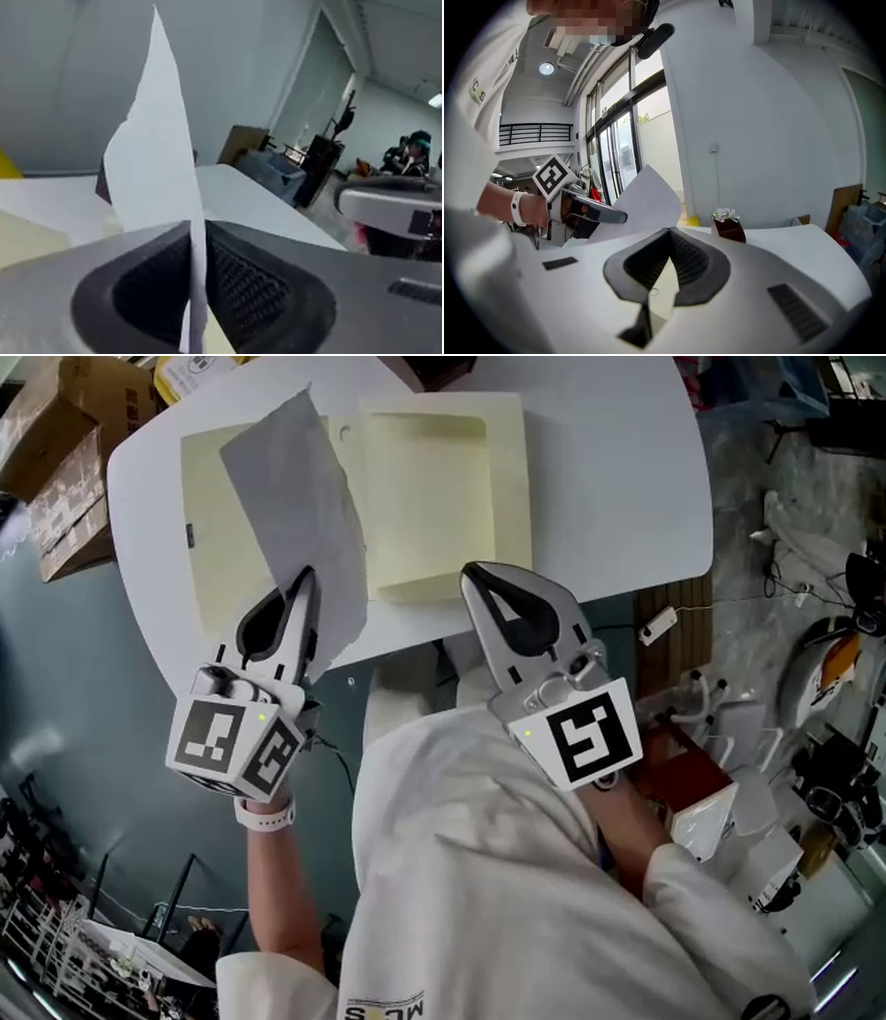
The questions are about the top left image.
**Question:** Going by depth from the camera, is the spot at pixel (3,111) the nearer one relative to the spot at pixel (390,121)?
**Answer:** Yes

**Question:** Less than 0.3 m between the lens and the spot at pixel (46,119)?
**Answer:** No

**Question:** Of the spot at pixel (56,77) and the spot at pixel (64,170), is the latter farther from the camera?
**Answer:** Yes

